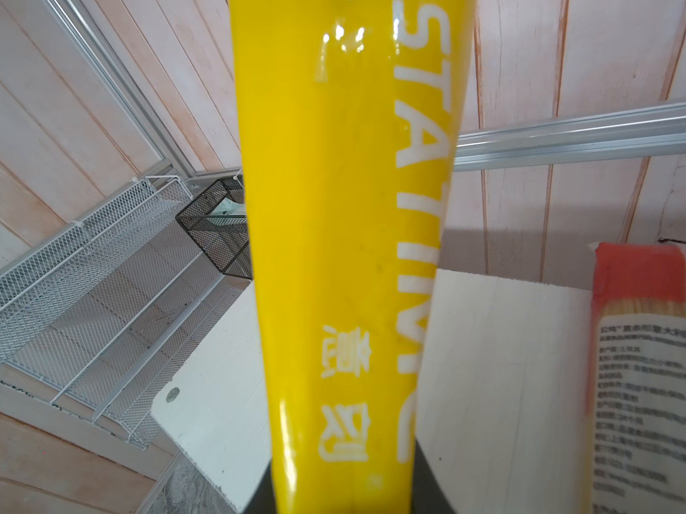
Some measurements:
Prompt: does pixel (167, 197) sit further than 40 inches away from the lens
Reply YES or NO.
Response: NO

Prompt: Is pixel (463, 279) nearer the camera than pixel (479, 413), or is it the reverse?
Response: That would be pixel (479, 413).

Prompt: So how far away from us is pixel (91, 232) in this picture?
Response: Estimated at 18.6 inches.

